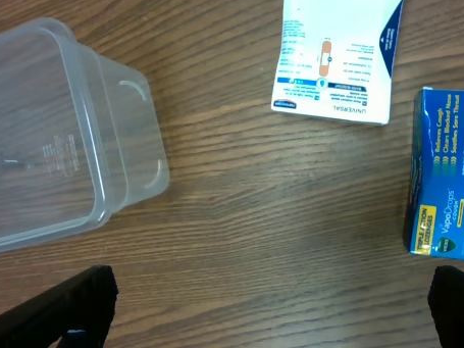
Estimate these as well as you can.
Is the container at (54, 152) less than 21 cm from the gripper's fingertips? -> No
